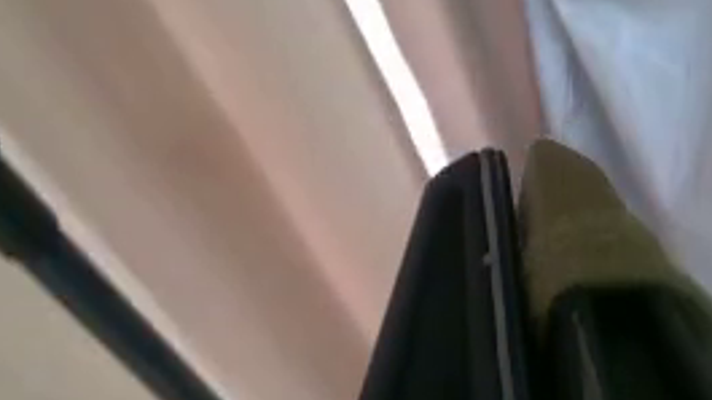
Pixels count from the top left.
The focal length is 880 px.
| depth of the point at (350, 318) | 79.0 centimetres. |
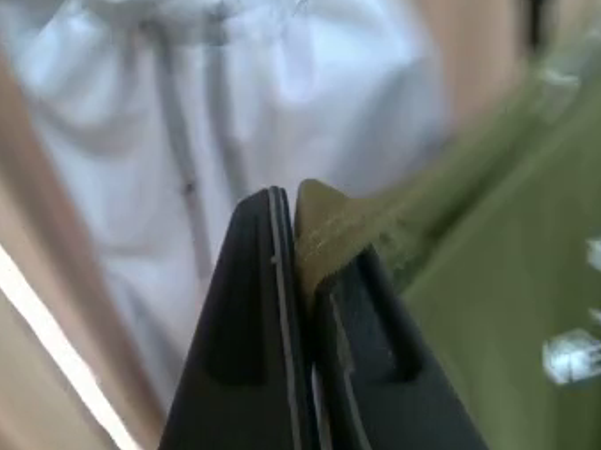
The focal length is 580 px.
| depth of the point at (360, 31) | 23.7 centimetres. |
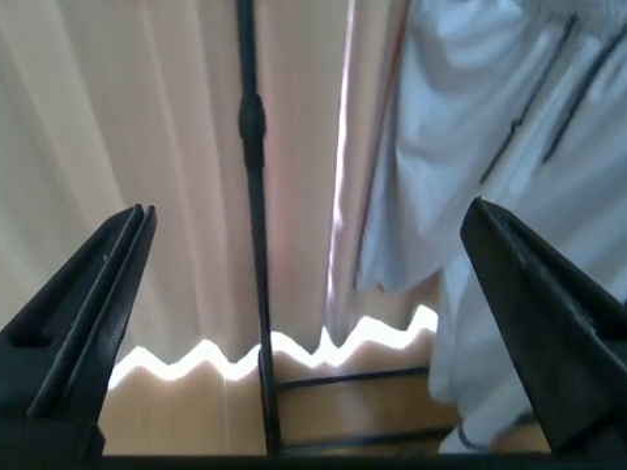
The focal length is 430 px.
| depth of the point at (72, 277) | 11.1 centimetres. |
